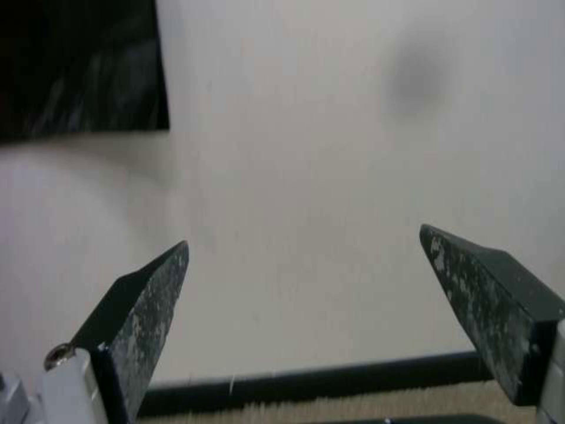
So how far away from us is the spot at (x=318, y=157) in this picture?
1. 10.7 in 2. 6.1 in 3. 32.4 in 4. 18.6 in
4. 18.6 in
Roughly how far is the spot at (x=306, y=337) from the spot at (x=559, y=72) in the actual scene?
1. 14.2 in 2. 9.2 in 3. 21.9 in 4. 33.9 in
3. 21.9 in
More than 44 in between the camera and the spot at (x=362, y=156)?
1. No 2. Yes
1. No
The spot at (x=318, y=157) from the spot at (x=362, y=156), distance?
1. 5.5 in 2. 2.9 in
2. 2.9 in
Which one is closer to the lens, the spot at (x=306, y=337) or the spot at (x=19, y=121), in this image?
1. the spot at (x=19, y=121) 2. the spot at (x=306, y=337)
1. the spot at (x=19, y=121)
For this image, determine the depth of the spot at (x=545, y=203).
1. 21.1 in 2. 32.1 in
1. 21.1 in
